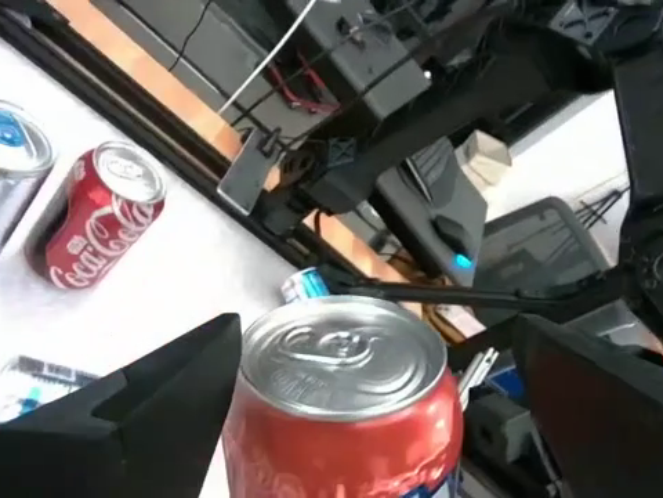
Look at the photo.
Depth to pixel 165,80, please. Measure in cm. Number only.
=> 62
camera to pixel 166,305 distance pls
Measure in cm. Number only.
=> 43
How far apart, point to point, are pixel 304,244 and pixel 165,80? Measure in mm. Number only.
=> 297
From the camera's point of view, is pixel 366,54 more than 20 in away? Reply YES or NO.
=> YES
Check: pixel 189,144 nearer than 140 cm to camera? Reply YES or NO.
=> YES
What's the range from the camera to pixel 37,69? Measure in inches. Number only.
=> 18
